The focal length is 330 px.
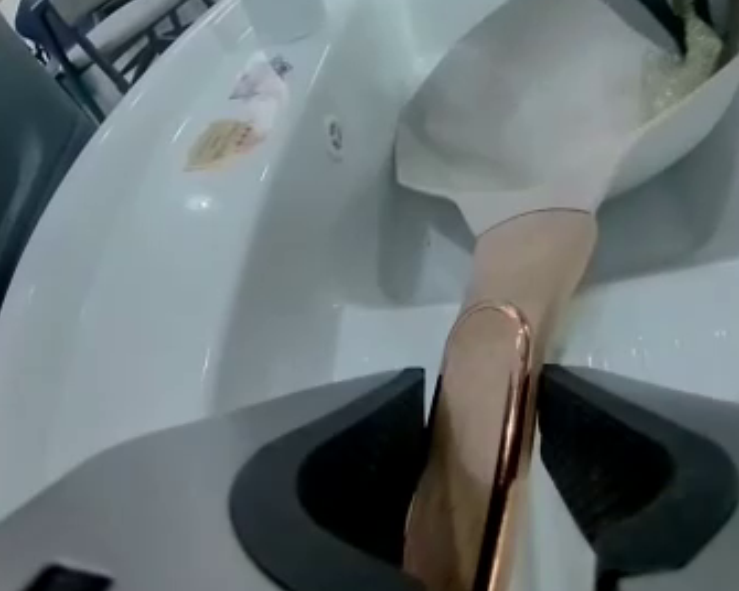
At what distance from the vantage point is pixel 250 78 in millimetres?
182

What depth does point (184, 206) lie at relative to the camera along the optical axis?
0.15 m

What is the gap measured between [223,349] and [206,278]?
2.9 centimetres

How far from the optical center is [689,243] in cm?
14.5

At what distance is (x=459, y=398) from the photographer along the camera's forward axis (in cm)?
9.3

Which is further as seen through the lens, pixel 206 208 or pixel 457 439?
pixel 206 208

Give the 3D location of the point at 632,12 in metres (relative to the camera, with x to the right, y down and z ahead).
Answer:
(0.152, -0.172, 0.112)

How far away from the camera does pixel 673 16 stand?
0.322ft

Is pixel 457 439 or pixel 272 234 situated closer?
pixel 457 439

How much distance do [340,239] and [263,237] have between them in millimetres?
56

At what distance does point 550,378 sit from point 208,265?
5.03 inches

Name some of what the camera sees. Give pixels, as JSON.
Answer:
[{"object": "pan", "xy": [537, 115]}]

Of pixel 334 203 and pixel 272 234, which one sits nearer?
pixel 272 234

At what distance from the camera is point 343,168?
0.20 meters

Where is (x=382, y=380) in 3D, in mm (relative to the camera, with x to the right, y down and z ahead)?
(3, 23, 93)

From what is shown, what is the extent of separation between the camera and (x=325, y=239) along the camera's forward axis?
17.8 centimetres

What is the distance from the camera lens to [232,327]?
12.8 centimetres

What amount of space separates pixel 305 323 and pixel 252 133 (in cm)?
9.7
